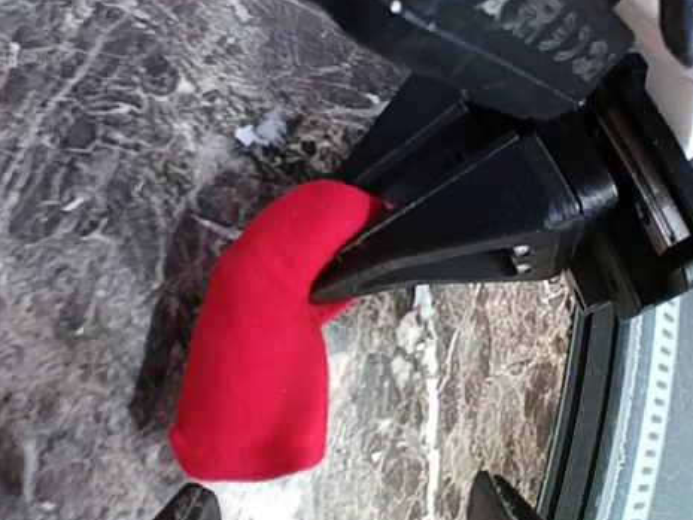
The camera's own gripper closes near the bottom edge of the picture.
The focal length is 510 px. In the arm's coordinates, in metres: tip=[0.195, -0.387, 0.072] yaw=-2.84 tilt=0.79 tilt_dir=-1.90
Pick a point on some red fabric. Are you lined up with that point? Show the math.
Red fabric: pixel (254, 397)
Going straight down, the gripper lands at: (283, 472)
Gap right in the picture ≈ -0.007 m
Gap up in the picture ≈ 0.020 m
Picture right, in the arm's axes = (cos(yaw), sin(yaw)) = (cos(-2.84), sin(-2.84)) = (-0.955, -0.297)
Picture up, in the arm's axes = (-sin(yaw), cos(yaw)) = (0.297, -0.955)
Move = gap right × picture right + gap up × picture up = -0.007 × (-0.955, -0.297) + 0.020 × (0.297, -0.955) = (0.013, -0.017) m
New position = tip + move = (0.195, -0.387) + (0.013, -0.017) = (0.208, -0.404) m
Length of the move = √(0.013² + (-0.017)²) = 0.021 m
Lined up (within 0.02 m)? 0.021 ≥ 0.02, so no
